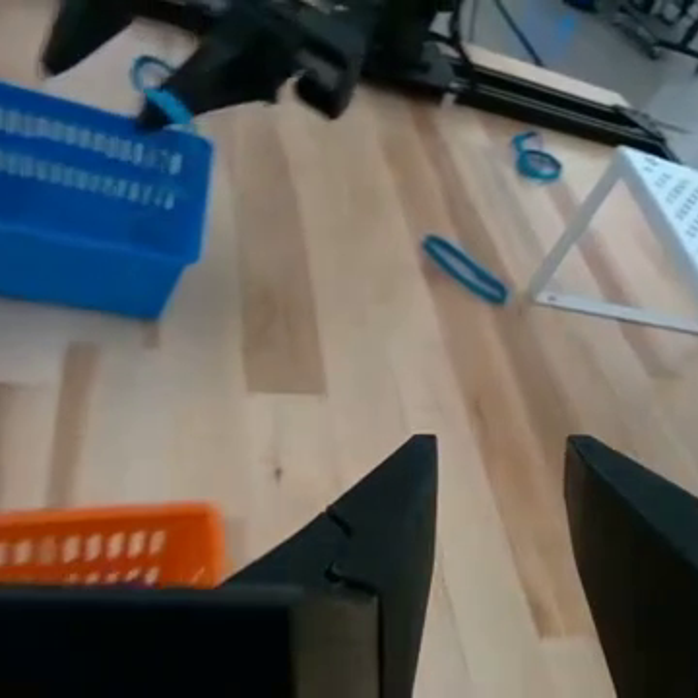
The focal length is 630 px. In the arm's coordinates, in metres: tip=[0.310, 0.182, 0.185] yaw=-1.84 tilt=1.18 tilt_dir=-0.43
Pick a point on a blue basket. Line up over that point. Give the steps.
Blue basket: at (4, 192)
Where the gripper would land: below the image
Gap right in the image: about -0.210 m
Gap up in the image: about 0.255 m
Image right, in the arm's axes = (cos(yaw), sin(yaw)) = (cos(-1.84), sin(-1.84)) = (-0.266, -0.964)
Image up, in the arm's axes = (-sin(yaw), cos(yaw)) = (0.964, -0.266)
Move = gap right * image right + gap up * image up = -0.210 * (-0.266, -0.964) + 0.255 * (0.964, -0.266) = (0.302, 0.135) m
Target = tip + move = (0.310, 0.182) + (0.302, 0.135) = (0.612, 0.317) m
Distance to move = sqrt(0.302^2 + 0.135^2) = 0.331 m
Lined up already (within 0.02 m)? 0.331 >= 0.02, so no
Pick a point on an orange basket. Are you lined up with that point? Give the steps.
Orange basket: at (152, 545)
Where the gripper would land: below the image
Gap right in the image: about -0.065 m
Gap up in the image: about 0.048 m
Image right, in the arm's axes = (cos(yaw), sin(yaw)) = (cos(-1.84), sin(-1.84)) = (-0.266, -0.964)
Image up, in the arm's axes = (-sin(yaw), cos(yaw)) = (0.964, -0.266)
Move = gap right * image right + gap up * image up = -0.065 * (-0.266, -0.964) + 0.048 * (0.964, -0.266) = (0.064, 0.050) m
Target = tip + move = (0.310, 0.182) + (0.064, 0.050) = (0.374, 0.232) m
Distance to move = sqrt(0.064^2 + 0.050^2) = 0.081 m
Lined up (within 0.02 m)? 0.081 >= 0.02, so no
